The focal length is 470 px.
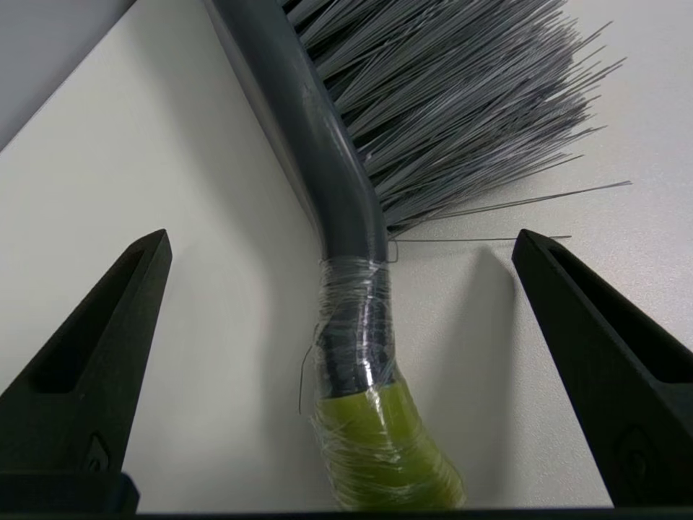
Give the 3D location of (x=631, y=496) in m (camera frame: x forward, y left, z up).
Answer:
(0.083, -0.049, -0.041)

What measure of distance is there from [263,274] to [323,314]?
3.8 centimetres

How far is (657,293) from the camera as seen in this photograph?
13.5 centimetres

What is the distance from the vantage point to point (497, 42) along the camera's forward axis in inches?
4.62

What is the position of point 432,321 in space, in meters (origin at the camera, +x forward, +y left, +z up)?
(0.134, -0.024, -0.017)

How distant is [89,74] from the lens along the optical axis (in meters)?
0.16

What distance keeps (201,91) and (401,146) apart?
7.7 cm

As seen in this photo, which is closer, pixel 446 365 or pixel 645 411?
pixel 645 411

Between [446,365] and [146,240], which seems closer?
[146,240]

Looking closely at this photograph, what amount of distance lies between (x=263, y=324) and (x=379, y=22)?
0.09 meters

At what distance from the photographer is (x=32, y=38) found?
14.1 centimetres

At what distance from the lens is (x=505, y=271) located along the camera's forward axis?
13.7 centimetres

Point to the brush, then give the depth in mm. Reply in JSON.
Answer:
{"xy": [349, 217], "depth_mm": 110}

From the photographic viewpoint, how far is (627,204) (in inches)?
5.60

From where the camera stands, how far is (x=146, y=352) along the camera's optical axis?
10.1cm

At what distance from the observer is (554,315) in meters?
0.11

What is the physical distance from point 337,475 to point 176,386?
5.8cm
